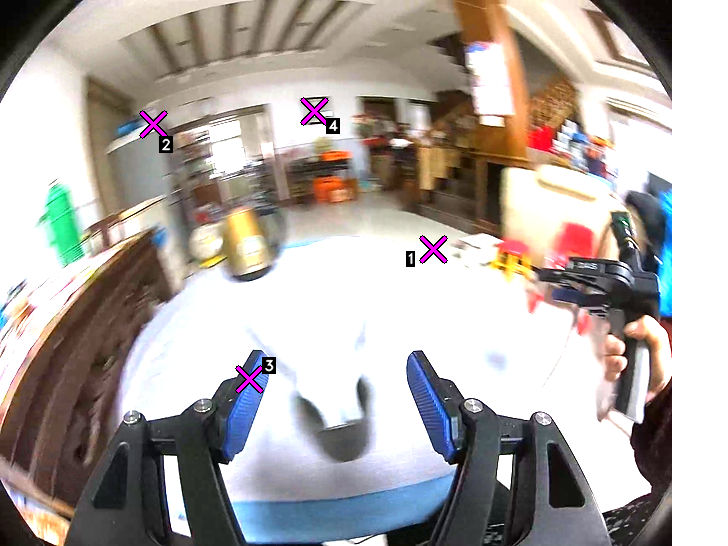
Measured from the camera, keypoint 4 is 12.6 feet away.
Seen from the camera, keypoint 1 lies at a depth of 7.1 feet.
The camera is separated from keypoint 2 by 5.8 feet.
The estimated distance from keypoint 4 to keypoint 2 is 9.6 feet.
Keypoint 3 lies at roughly 0.3 feet from the camera.
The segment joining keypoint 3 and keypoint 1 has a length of 7.5 feet.
